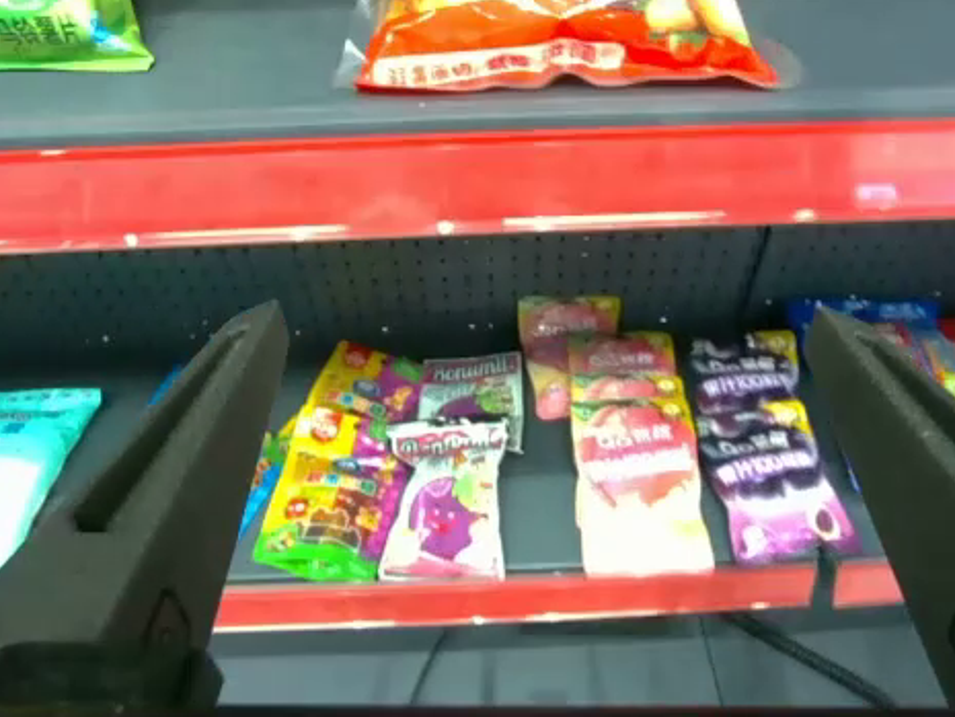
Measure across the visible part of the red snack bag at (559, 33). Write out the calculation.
Real size ~ 15.6 cm
Edges: (374, 33), (746, 33)
Size in pixels = 746 - 374 = 372 px
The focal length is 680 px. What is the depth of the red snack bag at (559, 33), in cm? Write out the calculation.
Depth = focal length * real size / size in pixels = 680 * 15.6 / 372 = 28.5 cm
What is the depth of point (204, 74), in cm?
31.0
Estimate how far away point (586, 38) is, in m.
0.279
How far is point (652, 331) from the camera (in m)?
0.764
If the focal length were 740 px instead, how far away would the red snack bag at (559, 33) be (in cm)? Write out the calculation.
Depth = focal length * real size / size in pixels = 740 * 15.6 / 372 = 31.0 cm
